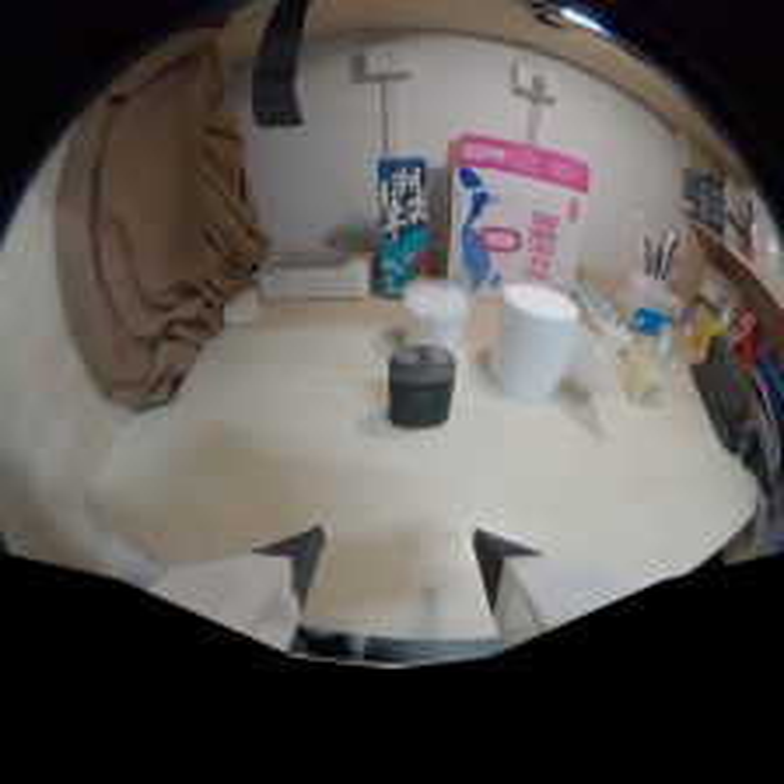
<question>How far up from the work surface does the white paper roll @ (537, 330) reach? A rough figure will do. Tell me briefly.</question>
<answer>In this pose, the height of the white paper roll @ (537, 330) is 4 inches.</answer>
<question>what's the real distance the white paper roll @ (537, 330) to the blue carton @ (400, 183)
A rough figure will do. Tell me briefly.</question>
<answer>The 3D distance between the white paper roll @ (537, 330) and the blue carton @ (400, 183) comes to 11 inches.</answer>
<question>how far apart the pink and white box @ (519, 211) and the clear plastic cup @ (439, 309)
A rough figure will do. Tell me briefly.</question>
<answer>Straight-line distance, the pink and white box @ (519, 211) to the clear plastic cup @ (439, 309): 9 inches.</answer>
